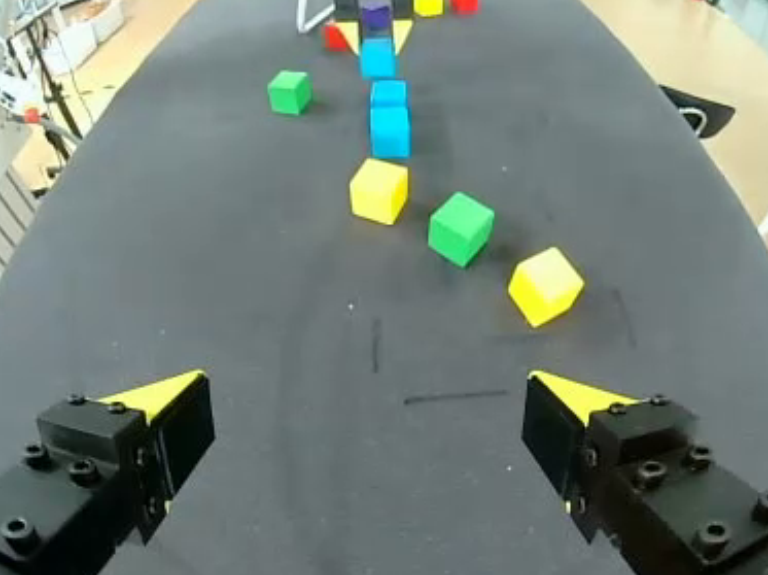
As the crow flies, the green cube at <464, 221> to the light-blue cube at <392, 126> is 4.3 inches.
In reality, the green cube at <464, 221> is 1.4 inches wide.
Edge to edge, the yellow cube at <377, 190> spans 1.5 inches.
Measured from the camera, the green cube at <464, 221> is 10.5 inches away.
